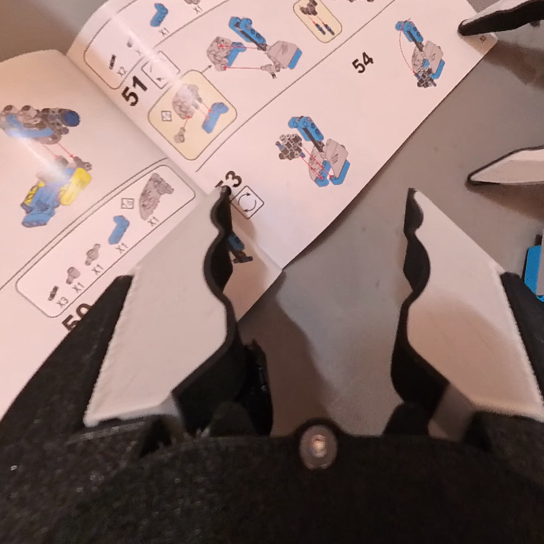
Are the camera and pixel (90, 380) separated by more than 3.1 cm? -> Yes
